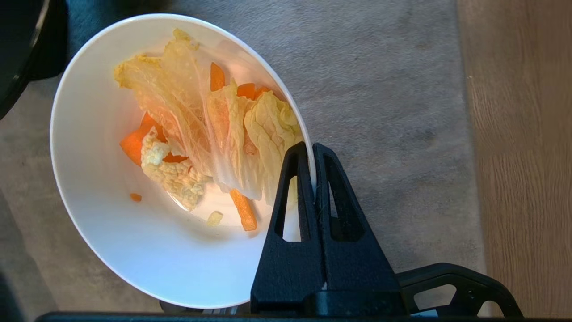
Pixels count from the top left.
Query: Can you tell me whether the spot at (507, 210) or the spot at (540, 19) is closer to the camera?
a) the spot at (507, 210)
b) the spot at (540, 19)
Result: b
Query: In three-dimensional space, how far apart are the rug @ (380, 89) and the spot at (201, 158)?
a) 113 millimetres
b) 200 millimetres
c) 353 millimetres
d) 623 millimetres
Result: d
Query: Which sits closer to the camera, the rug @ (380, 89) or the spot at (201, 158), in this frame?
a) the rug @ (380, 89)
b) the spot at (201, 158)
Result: b
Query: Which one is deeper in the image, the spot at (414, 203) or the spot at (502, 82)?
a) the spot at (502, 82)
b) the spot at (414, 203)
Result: b
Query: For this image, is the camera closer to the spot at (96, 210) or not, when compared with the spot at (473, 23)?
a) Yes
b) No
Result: a
